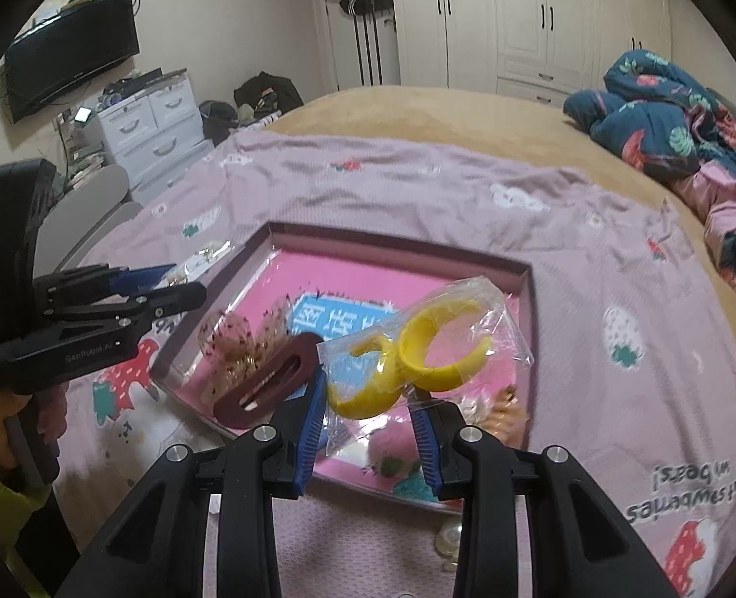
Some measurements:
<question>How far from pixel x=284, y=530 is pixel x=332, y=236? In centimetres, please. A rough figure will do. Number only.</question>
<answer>29</answer>
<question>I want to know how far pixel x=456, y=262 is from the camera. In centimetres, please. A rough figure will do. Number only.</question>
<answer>29</answer>
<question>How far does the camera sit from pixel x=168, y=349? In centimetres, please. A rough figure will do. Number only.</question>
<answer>23</answer>
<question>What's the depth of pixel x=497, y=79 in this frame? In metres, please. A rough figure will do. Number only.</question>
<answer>1.68</answer>
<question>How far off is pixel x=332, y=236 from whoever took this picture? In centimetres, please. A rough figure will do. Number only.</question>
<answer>32</answer>
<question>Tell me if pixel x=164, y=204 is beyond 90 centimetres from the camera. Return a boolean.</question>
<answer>False</answer>
